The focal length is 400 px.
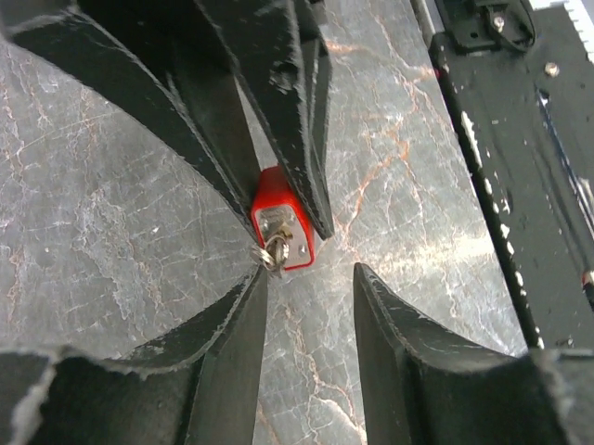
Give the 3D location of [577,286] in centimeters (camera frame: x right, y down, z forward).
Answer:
(18.1, 4.1, 24.9)

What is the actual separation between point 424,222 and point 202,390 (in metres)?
0.233

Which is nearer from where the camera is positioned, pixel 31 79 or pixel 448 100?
pixel 448 100

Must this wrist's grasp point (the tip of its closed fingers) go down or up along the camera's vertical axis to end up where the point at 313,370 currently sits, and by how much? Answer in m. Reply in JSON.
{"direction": "down", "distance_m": 0.071}

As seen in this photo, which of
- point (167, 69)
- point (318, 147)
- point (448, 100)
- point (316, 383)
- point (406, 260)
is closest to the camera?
point (167, 69)

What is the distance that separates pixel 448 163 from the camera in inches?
11.12

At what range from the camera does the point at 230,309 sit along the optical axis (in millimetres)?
101

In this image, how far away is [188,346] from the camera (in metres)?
0.078

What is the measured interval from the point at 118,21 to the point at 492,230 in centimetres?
24.8

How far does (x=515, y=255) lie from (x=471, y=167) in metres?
0.069

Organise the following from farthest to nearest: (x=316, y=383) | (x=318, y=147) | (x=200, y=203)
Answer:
(x=200, y=203) > (x=316, y=383) > (x=318, y=147)

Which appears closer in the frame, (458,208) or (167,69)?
(167,69)

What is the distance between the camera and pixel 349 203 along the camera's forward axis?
278 mm

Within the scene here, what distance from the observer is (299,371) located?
244 millimetres

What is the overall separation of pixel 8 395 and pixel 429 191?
0.272 meters

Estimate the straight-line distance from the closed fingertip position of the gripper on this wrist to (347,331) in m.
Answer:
0.115

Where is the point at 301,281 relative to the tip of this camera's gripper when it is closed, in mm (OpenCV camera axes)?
(-2, 19, 113)

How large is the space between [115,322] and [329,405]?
0.474 feet

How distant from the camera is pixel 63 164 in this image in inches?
11.90

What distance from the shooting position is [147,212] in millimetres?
285

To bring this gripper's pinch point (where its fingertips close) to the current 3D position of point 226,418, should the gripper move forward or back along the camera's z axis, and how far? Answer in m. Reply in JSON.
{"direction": "back", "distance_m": 0.073}

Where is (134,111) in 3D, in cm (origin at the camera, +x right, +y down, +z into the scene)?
(-4.8, -3.3, 12.0)

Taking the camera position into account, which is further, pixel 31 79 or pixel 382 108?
pixel 31 79

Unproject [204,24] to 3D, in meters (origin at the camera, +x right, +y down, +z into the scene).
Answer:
(-0.029, -0.063, 0.129)

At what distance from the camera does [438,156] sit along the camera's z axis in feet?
0.935

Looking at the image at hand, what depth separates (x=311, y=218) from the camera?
158mm
